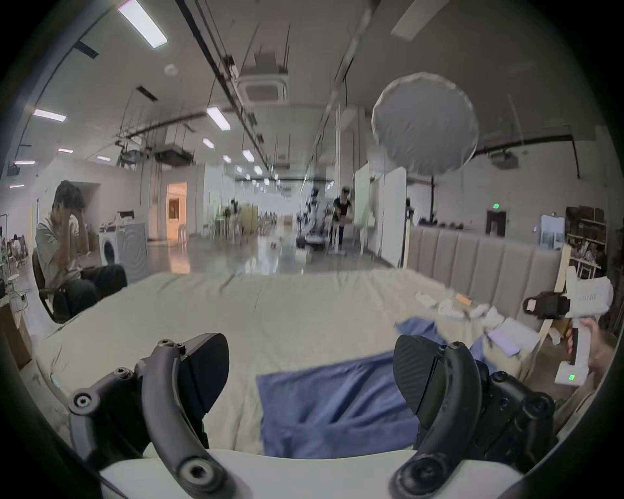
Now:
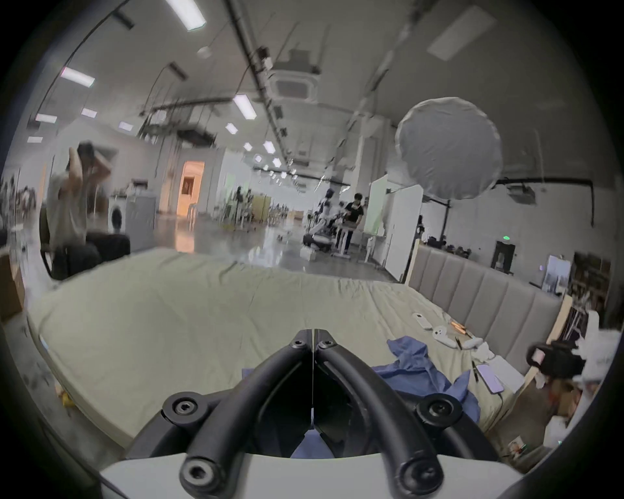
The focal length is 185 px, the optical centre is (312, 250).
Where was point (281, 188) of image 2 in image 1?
[267, 195]
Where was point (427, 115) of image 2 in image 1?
[396, 98]
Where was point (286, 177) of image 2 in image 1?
[269, 183]
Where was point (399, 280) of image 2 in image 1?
[396, 265]
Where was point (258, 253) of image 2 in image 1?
[255, 264]
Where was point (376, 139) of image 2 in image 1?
[352, 130]
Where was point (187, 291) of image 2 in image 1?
[189, 310]
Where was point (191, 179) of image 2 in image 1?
[176, 201]
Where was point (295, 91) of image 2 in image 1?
[266, 94]
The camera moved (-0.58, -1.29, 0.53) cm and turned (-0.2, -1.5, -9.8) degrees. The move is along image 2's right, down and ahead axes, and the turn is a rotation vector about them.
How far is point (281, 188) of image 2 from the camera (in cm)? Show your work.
Match in image 1: (267, 195)
Lens distortion: small
Without the rotation = (267, 195) rotated by (0.2, 1.5, 9.8) degrees = (282, 188)
Parallax in x = 282 − 281 = 1 px, too small to triangulate
Estimated depth ≈ 683.3 cm
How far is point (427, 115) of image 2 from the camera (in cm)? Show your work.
Match in image 1: (396, 98)
Lens distortion: too large to triangulate
Estimated depth ≈ 89.1 cm
